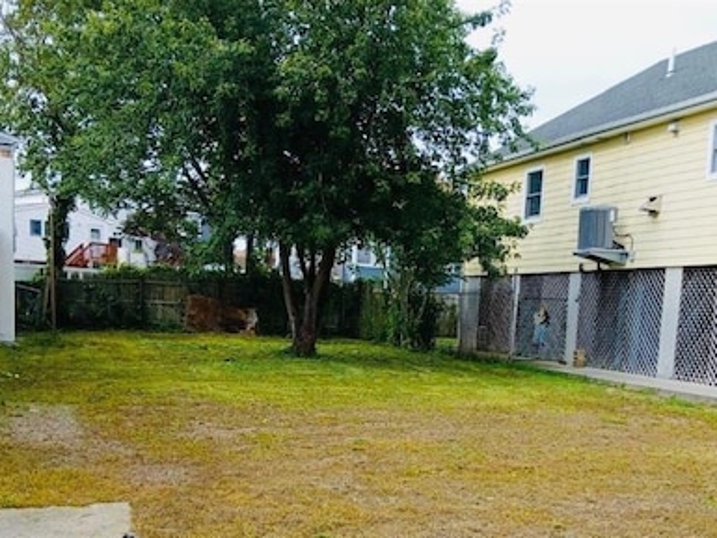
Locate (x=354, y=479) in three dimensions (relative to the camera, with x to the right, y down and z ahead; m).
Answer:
(-0.03, 1.53, 5.25)

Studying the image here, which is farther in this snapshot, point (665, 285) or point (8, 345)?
point (8, 345)

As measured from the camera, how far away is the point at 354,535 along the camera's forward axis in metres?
4.05

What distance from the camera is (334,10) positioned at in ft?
36.8

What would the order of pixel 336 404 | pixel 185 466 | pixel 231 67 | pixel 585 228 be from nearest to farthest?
pixel 185 466 < pixel 336 404 < pixel 231 67 < pixel 585 228

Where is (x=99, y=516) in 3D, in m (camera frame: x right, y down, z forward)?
(-1.51, 1.45, 4.27)

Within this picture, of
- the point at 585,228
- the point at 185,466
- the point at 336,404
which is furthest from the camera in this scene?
the point at 585,228

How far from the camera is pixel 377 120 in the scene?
12.3m

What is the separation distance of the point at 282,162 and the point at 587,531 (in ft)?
31.5

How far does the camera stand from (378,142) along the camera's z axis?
12659mm

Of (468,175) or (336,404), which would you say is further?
(468,175)

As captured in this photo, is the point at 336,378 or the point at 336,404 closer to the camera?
the point at 336,404

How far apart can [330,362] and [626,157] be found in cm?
660

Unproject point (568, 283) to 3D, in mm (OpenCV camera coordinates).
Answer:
(4300, 303, 14658)

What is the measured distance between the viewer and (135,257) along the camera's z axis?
3701cm

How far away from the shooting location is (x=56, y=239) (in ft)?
72.5

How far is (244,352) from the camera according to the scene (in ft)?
49.2

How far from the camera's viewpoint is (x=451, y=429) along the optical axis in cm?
729

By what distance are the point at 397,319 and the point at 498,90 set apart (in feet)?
23.4

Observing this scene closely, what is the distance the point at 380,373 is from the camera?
12034 mm

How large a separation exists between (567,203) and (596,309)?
2.33m

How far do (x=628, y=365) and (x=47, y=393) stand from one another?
9585 millimetres

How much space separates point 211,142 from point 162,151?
861mm
